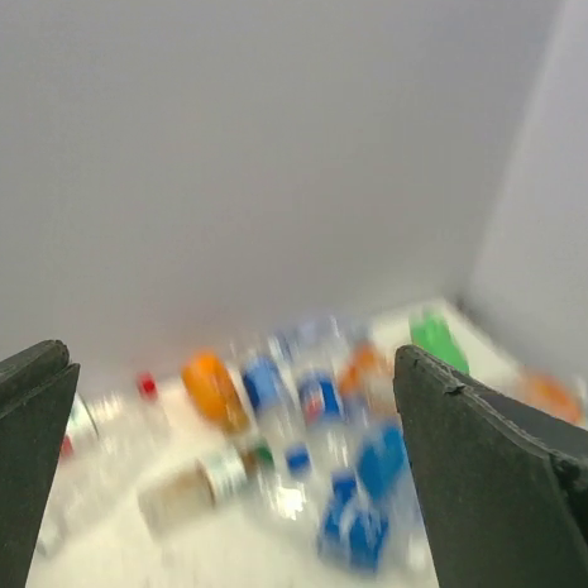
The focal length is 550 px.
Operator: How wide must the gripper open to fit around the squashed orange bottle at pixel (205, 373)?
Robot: Approximately 6.1 centimetres.
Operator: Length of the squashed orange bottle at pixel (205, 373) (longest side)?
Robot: Approximately 11.9 centimetres.
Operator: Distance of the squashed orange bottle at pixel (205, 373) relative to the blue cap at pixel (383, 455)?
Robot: Approximately 25.9 centimetres.
